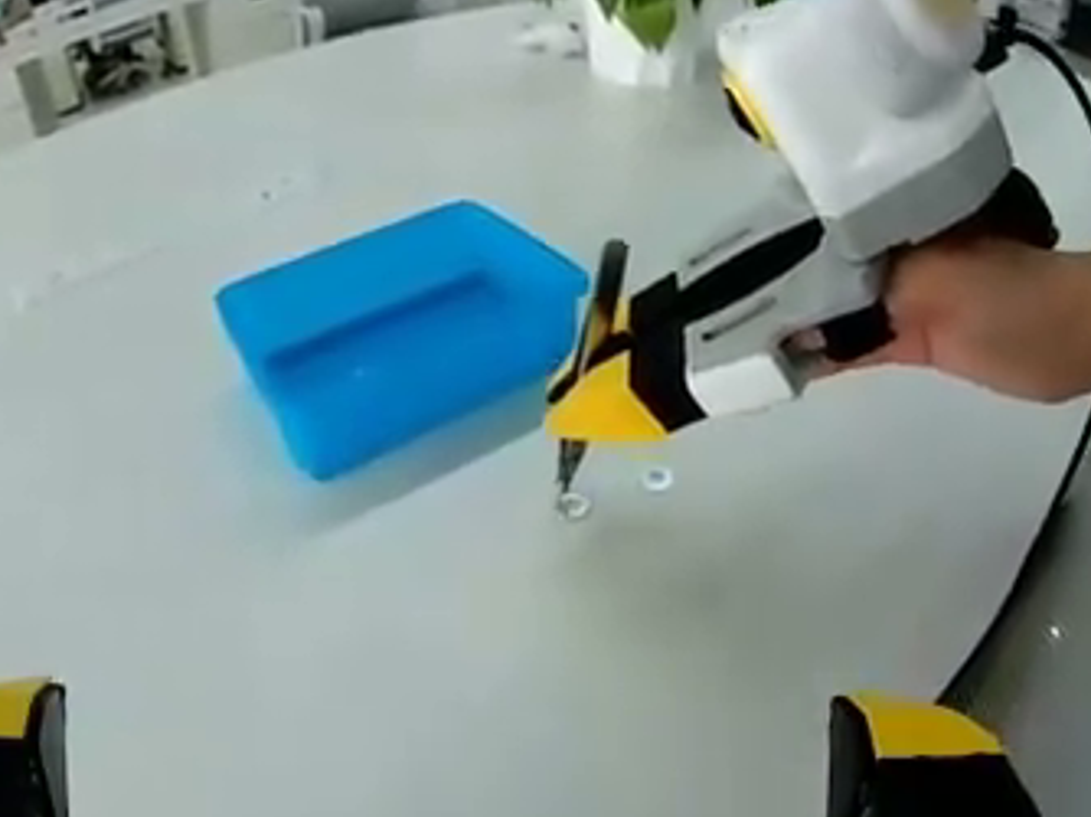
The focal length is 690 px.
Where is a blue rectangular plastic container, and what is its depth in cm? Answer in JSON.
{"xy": [390, 331], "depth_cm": 40.4}
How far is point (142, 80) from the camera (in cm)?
380.9
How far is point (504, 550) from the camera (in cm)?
28.1
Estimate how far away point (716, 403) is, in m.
0.206
